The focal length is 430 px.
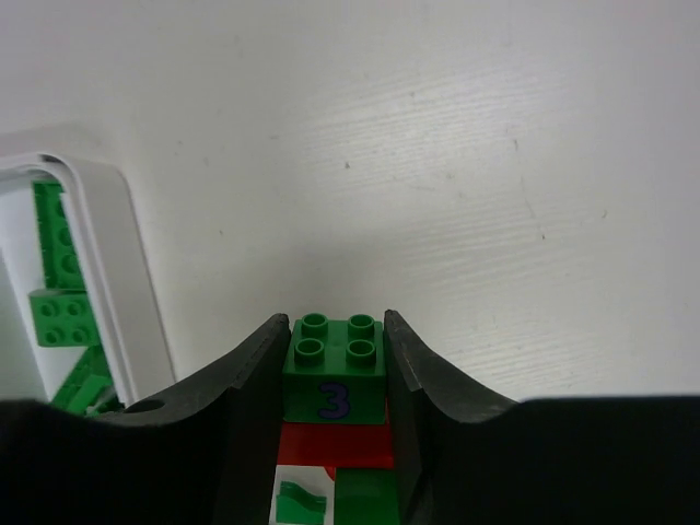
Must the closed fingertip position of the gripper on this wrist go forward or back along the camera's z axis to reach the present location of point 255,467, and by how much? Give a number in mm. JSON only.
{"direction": "back", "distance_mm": 57}

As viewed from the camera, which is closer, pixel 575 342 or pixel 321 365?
pixel 321 365

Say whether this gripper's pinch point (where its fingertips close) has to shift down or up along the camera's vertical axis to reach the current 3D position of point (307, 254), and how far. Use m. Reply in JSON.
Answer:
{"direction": "up", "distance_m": 0.026}

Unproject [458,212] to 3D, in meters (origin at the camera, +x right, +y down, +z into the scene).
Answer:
(0.064, -0.032, 0.258)

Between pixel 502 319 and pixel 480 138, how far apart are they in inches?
4.35

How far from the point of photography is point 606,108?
24.6cm

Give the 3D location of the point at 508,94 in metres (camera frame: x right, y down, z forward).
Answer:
(0.090, -0.098, 0.247)

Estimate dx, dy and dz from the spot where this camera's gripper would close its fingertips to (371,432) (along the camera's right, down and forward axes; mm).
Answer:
(11, 32, -18)

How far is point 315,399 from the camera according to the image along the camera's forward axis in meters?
0.125

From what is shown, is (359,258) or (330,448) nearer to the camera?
(330,448)

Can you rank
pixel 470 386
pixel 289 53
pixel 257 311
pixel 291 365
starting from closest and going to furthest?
pixel 470 386 < pixel 291 365 < pixel 289 53 < pixel 257 311

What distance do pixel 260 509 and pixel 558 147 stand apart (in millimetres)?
242

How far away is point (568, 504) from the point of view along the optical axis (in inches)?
1.15

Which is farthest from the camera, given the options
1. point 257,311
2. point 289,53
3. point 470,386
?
point 257,311

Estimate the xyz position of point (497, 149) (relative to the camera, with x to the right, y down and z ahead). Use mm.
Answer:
(85, -68, 252)

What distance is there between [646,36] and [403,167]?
6.03 inches

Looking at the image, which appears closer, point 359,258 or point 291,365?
point 291,365

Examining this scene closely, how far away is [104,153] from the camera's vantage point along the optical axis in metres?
0.261

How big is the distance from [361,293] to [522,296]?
0.323ft

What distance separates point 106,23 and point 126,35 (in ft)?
0.043

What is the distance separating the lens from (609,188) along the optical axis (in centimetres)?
25.2

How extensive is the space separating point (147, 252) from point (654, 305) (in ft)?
1.034

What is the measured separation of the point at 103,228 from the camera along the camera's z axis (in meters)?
0.234

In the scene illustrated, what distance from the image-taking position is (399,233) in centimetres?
26.1

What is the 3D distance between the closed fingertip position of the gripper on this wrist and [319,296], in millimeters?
121

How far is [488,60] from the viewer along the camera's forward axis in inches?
9.63

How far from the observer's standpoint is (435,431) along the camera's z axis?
5.1 cm
